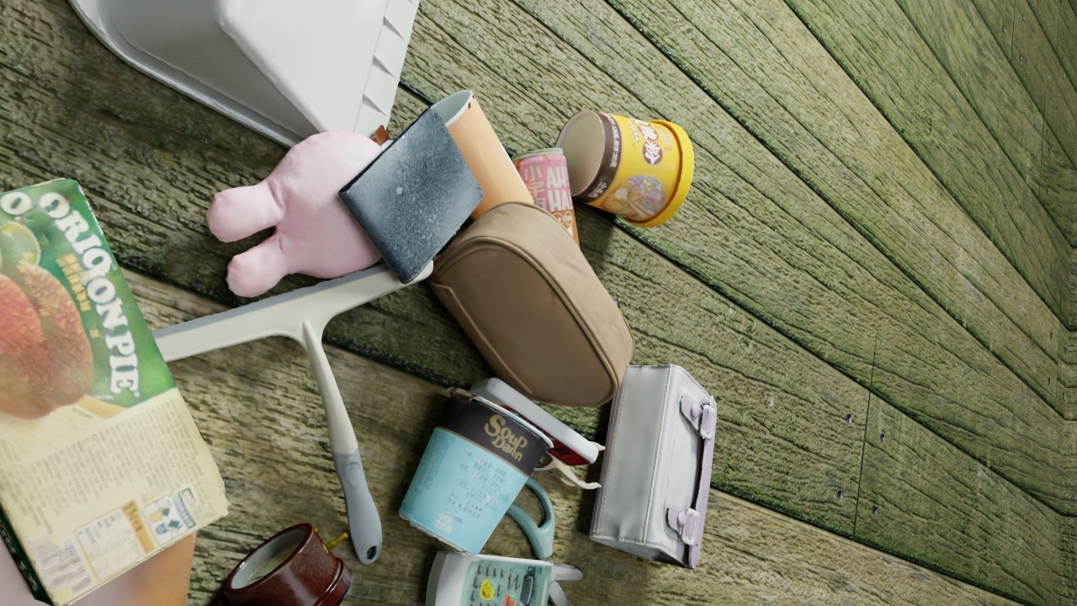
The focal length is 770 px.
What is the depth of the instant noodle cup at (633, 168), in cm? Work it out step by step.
Opposite edges: (555, 145), (692, 145)
Real size: about 14.8 cm
Apparent size = 692 - 555 = 137 px
Depth = focal length * real size / apparent size = 770 * 14.8 / 137 = 83.2 cm
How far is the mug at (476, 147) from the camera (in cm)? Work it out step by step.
Opposite edges: (460, 90), (501, 204)
Real size: about 11.3 cm
Apparent size = sqrt((501 - 460)^2 + (204 - 90)^2) = 121 px
Depth = focal length * real size / apparent size = 770 * 11.3 / 121 = 71.9 cm
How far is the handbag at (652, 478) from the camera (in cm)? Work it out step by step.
Opposite edges: (674, 364), (642, 557)
Real size: about 21.9 cm
Apparent size = sqrt((674 - 642)^2 + (557 - 364)^2) = 196 px
Depth = focal length * real size / apparent size = 770 * 21.9 / 196 = 86.0 cm
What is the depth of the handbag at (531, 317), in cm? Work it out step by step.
Opposite edges: (472, 222), (609, 401)
Real size: about 20.9 cm
Apparent size = sqrt((609 - 472)^2 + (401 - 222)^2) = 225 px
Depth = focal length * real size / apparent size = 770 * 20.9 / 225 = 71.5 cm
